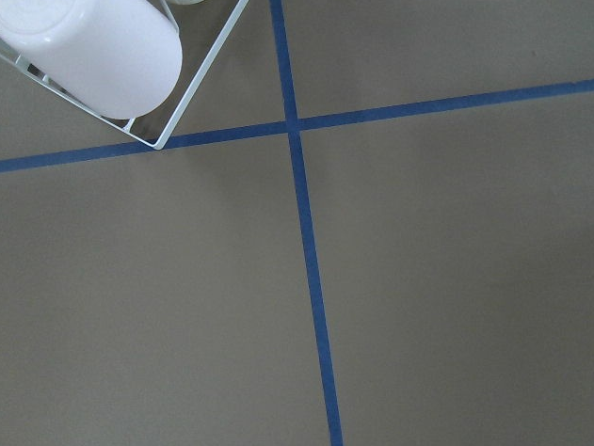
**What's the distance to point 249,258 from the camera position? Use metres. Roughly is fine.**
Depth: 0.36 m.

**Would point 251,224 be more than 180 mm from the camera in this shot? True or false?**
True.

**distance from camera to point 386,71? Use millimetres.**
Around 361 mm.

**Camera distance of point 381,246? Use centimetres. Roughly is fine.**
The camera is 36 cm from point 381,246.

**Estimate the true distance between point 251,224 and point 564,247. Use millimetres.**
About 255 mm apart.

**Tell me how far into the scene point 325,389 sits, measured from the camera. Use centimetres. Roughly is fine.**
35 cm or so.

